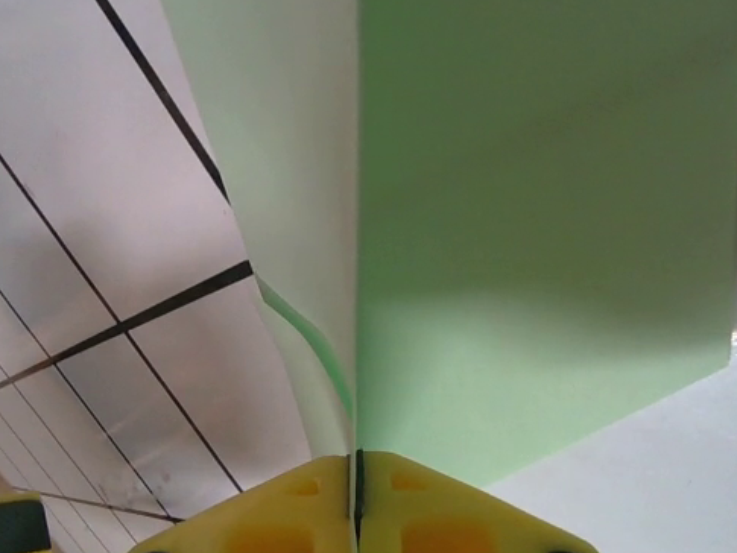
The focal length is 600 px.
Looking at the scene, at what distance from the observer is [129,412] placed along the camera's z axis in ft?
0.83

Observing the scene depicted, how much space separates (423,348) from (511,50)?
2.32 inches

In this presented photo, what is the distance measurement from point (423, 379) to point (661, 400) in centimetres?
4.4

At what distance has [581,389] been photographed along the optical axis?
104 millimetres

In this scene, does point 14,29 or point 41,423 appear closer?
point 14,29

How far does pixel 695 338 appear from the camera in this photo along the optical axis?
0.289ft

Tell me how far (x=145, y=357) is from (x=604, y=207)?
17.6 centimetres

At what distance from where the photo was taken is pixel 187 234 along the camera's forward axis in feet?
0.50

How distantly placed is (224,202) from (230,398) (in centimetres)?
7.7

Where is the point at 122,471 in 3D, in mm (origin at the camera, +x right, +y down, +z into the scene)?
(-130, 103, 312)

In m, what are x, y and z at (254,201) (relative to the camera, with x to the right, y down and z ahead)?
(-0.025, -0.016, 0.130)

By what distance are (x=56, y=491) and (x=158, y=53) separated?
0.45 metres

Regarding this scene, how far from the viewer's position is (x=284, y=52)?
4.03 inches

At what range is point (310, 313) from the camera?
5.42 inches

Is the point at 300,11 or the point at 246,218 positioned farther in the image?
the point at 246,218

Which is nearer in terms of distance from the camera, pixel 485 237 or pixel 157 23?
pixel 485 237

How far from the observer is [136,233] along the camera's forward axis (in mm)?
169

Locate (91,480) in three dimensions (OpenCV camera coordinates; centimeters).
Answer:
(-17.2, 12.7, 36.5)

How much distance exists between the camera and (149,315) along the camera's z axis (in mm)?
191

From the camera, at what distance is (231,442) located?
0.21 m

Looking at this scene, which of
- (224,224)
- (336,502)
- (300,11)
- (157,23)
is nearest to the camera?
(336,502)

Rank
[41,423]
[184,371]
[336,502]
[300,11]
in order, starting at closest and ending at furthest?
[336,502] < [300,11] < [184,371] < [41,423]
